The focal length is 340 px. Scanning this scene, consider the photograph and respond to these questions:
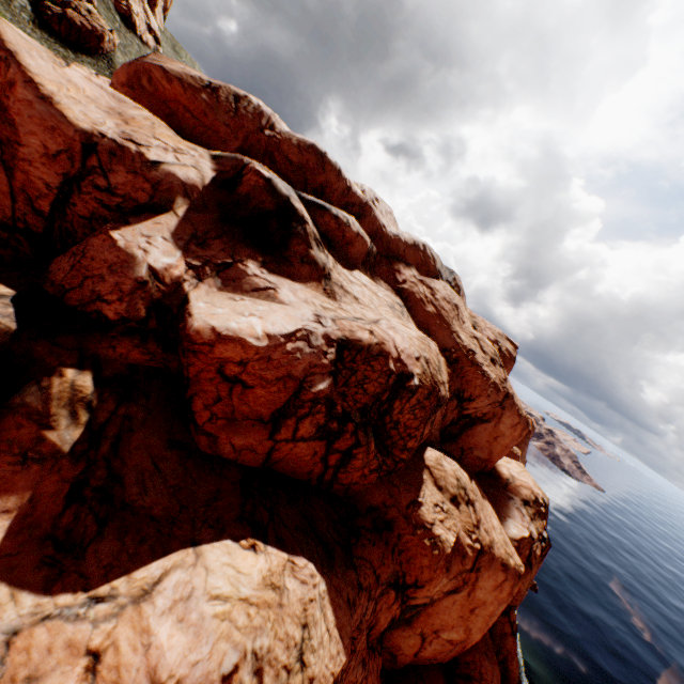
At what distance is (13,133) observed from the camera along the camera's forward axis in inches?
614

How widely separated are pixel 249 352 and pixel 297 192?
1449 centimetres

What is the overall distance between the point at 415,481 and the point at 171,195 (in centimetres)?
2172

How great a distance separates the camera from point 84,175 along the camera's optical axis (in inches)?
663

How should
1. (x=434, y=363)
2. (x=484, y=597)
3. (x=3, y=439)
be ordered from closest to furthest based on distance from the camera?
(x=3, y=439) < (x=434, y=363) < (x=484, y=597)

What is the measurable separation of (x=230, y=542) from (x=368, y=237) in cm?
2344

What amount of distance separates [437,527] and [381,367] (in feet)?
34.6

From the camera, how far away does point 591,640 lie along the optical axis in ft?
154

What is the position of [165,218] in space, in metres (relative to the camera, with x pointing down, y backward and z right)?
(-6.25, -17.33, -8.96)

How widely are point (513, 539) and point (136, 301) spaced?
3437cm

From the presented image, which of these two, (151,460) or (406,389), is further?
(406,389)

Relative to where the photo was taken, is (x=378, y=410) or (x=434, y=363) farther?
(x=434, y=363)

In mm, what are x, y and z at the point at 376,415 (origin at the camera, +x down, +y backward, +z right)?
(3873, -18094, 1838)

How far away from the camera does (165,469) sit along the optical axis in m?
13.5

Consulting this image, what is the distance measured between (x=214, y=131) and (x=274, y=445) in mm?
23254

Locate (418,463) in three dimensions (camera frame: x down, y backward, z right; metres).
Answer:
(8.18, -23.06, 5.15)

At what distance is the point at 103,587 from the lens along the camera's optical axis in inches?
390

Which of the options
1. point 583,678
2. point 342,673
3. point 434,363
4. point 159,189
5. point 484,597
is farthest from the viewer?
point 583,678

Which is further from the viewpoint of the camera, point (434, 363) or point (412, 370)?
point (434, 363)

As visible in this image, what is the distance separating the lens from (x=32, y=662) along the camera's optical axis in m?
8.27

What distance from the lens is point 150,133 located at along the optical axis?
764 inches

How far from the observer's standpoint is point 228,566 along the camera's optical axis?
11617 mm

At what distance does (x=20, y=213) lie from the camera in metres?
16.8
